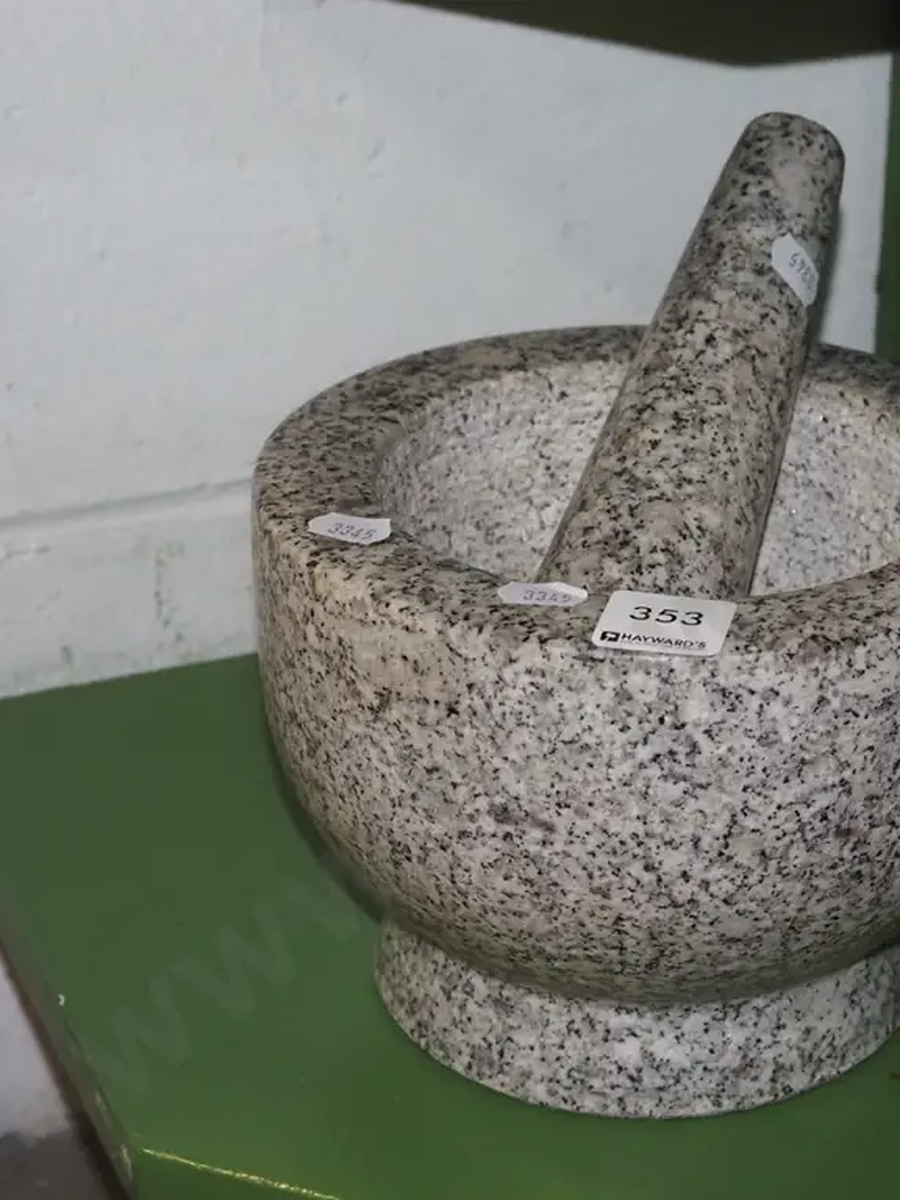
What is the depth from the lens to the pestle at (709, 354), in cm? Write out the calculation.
Opposite edges: (815, 121), (605, 597)
Real span parallel to the image plane ≈ 15.1 cm
Apparent span = √((815 - 605)² + (597 - 121)²) = 520 px
Focal length ≈ 2770 px
Distance from the camera = focal length · real span / apparent span = 2770 · 15.1 / 520 = 80.4 cm
